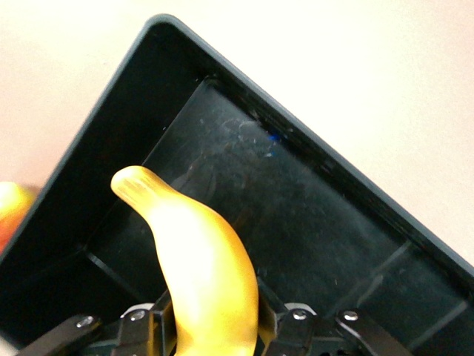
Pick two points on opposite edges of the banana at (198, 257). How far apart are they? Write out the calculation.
Physical size ≈ 3.5 cm
Edges: (163, 271), (240, 241)
Apparent size = √((240 − 163)² + (271 − 241)²) = 83 px
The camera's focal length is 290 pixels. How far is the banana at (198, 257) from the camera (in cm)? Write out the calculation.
Depth = focal length × physical size ÷ apparent size = 290 × 3.5 ÷ 83 = 12.2 cm
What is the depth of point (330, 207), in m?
0.246
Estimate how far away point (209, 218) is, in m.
0.127
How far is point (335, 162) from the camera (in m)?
0.147
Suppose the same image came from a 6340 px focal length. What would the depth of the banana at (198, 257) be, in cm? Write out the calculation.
Depth = focal length × physical size ÷ apparent size = 6340 × 3.5 ÷ 83 = 267.3 cm
